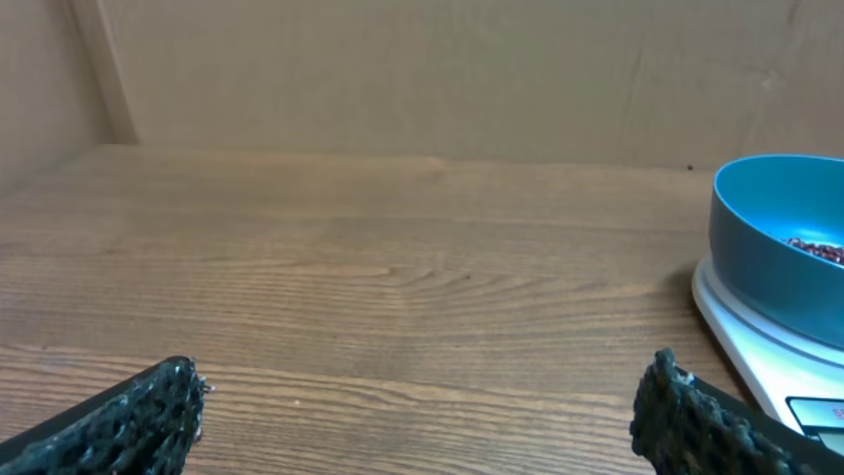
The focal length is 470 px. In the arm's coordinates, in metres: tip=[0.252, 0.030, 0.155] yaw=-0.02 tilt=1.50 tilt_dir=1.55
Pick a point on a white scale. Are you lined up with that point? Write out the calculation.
White scale: at (813, 382)
Spot straight below the gripper: below the picture
Error right in the picture ≈ 0.230 m
Error up in the picture ≈ 0.120 m
Picture right, in the arm's axes = (cos(yaw), sin(yaw)) = (cos(-0.02), sin(-0.02)) = (1.000, -0.020)
Picture up, in the arm's axes = (-sin(yaw), cos(yaw)) = (0.020, 1.000)
Move = error right × picture right + error up × picture up = 0.230 × (1.000, -0.020) + 0.120 × (0.020, 1.000) = (0.232, 0.115) m
New position = tip + move = (0.252, 0.030) + (0.232, 0.115) = (0.484, 0.145) m
Length of the move = √(0.232² + 0.115²) = 0.259 m
Lined up (within 0.02 m)? 0.259 ≥ 0.02, so no
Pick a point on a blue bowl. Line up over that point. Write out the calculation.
Blue bowl: at (806, 197)
Spot straight below the gripper: below the picture
Error right in the picture ≈ 0.298 m
Error up in the picture ≈ 0.253 m
Picture right, in the arm's axes = (cos(yaw), sin(yaw)) = (cos(-0.02), sin(-0.02)) = (1.000, -0.020)
Picture up, in the arm's axes = (-sin(yaw), cos(yaw)) = (0.020, 1.000)
Move = error right × picture right + error up × picture up = 0.298 × (1.000, -0.020) + 0.253 × (0.020, 1.000) = (0.303, 0.247) m
New position = tip + move = (0.252, 0.030) + (0.303, 0.247) = (0.555, 0.277) m
Length of the move = √(0.303² + 0.247²) = 0.391 m
Lined up already (within 0.02 m)? 0.391 ≥ 0.02, so no
